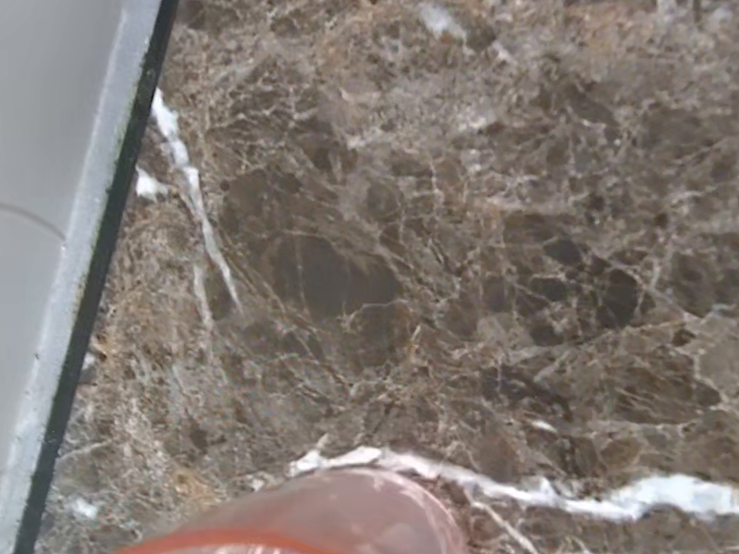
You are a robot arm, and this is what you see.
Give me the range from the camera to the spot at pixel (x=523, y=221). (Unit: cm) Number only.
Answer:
15.5
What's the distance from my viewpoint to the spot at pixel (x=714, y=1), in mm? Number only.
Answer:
142
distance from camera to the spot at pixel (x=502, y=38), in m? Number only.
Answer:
0.165
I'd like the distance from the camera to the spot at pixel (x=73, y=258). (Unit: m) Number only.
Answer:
0.281
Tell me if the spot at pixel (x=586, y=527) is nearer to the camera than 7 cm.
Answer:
no
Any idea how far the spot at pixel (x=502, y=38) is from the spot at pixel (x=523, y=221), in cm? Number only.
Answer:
4.6
